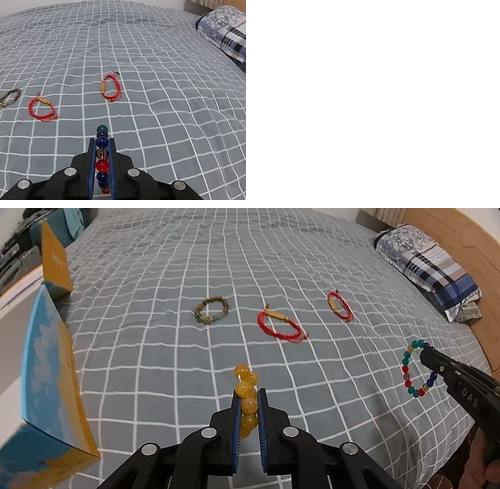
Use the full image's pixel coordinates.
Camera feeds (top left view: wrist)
Question: I want to know how far pixel (3, 152) is from the camera.
Answer: 0.20 m.

Question: does the camera sit more than 0.4 m from pixel (0, 35)
Answer: Yes.

Question: In three-dimensional space, how far apart are pixel (3, 152) and pixel (210, 4)?
Answer: 1.44 m.

Question: Camera distance of pixel (210, 4)?
Answer: 0.86 m.

Question: I want to know how far pixel (80, 15) is from the camera.
Answer: 0.78 m.

Question: Does pixel (59, 30) appear deeper in the image than pixel (80, 2)?
Answer: No.

Question: How far into the scene is pixel (203, 64), counting from the camera?
Answer: 0.50 m.

